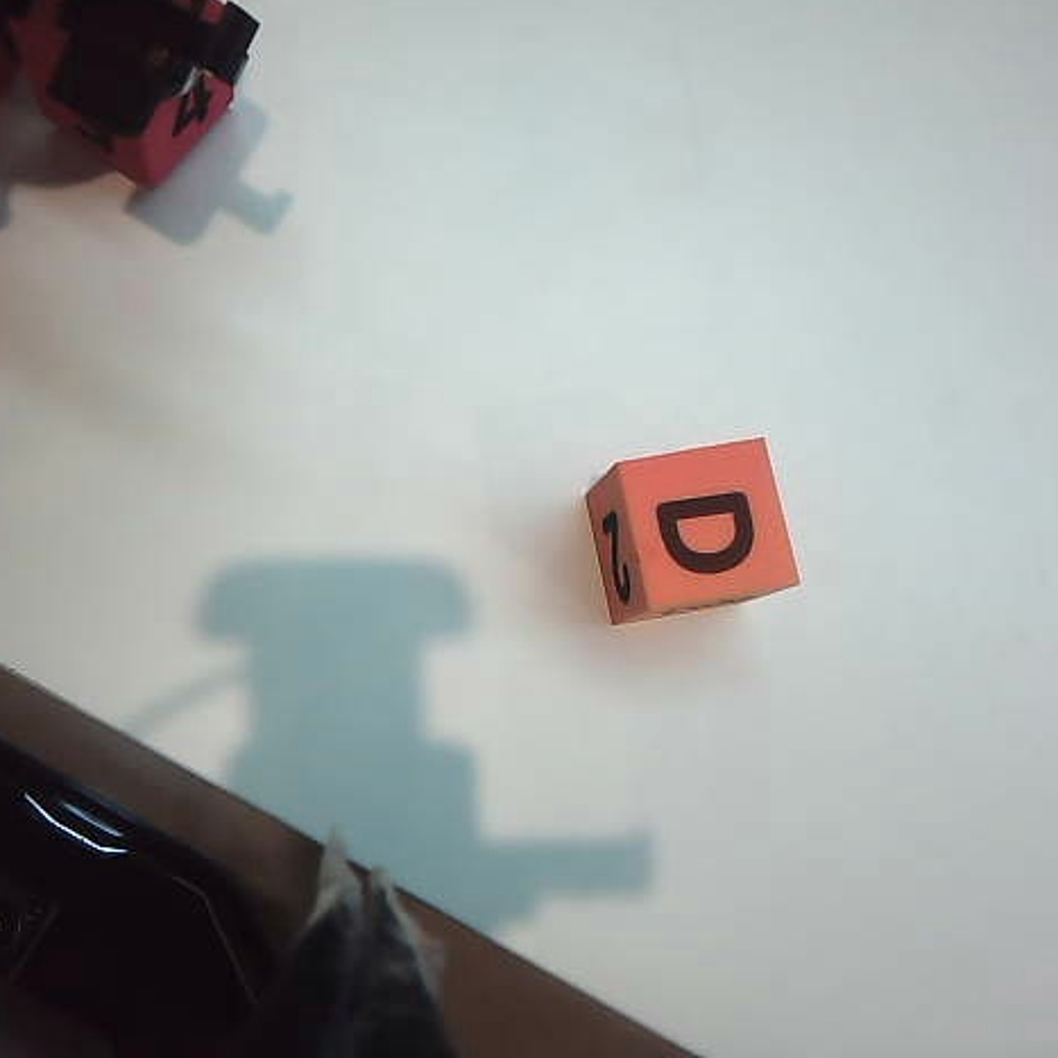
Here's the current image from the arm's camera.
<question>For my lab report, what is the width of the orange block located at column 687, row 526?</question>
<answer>64 millimeters</answer>
